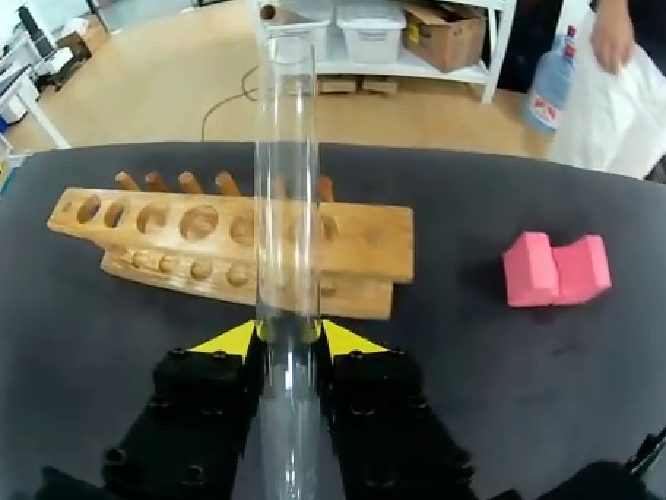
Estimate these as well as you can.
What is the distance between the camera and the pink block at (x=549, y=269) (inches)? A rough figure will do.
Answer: 7 inches
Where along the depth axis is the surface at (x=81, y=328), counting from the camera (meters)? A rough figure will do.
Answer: 0.20 meters
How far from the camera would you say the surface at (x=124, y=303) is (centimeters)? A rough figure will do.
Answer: 21 centimeters
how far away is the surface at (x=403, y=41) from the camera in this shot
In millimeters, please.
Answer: 1273 millimeters
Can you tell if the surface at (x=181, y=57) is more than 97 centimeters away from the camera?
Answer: Yes
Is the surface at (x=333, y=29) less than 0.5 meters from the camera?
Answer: No
